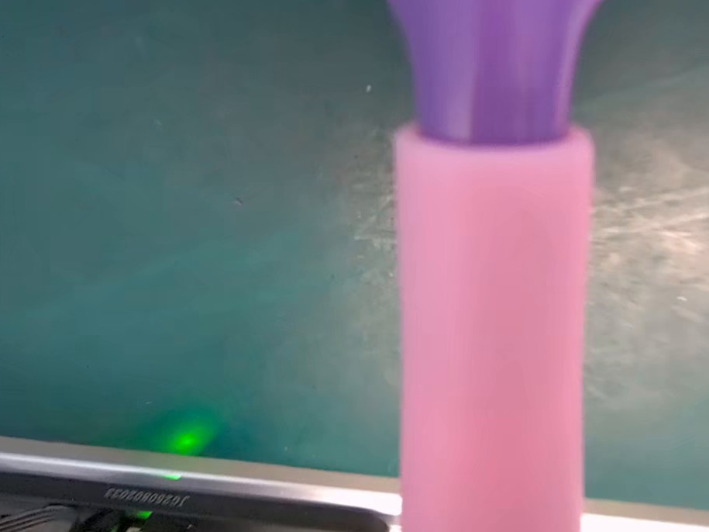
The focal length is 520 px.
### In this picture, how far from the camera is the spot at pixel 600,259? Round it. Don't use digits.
six inches

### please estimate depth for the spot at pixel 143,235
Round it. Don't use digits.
seven inches

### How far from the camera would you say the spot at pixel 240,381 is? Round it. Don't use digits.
eight inches

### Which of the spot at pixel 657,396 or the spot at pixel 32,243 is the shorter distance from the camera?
the spot at pixel 657,396

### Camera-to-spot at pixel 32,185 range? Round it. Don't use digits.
seven inches

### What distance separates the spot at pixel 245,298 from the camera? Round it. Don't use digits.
seven inches

